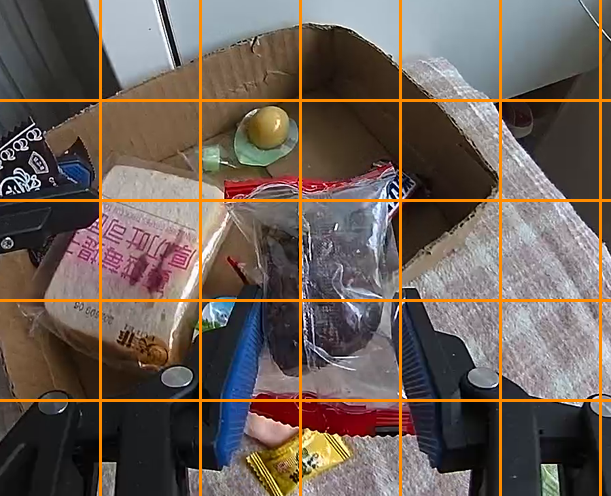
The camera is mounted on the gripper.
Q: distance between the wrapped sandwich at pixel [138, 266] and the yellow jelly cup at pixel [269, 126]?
Approximately 0.122m
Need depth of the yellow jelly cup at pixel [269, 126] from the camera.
Approximately 0.257m
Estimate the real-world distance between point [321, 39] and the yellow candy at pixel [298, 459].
Approximately 0.256m
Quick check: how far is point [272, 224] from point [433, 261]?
Approximately 0.122m
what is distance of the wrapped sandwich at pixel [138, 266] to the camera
Approximately 0.195m
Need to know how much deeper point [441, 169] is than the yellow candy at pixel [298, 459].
Approximately 0.048m
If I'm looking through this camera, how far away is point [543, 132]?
Approximately 0.676m
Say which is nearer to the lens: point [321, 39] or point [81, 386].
Point [81, 386]
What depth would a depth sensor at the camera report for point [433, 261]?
Approximately 0.216m
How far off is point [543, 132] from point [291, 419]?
Approximately 0.765m
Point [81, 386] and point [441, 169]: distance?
Approximately 0.243m
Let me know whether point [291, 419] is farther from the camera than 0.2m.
No
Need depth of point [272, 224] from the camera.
Approximately 0.123m
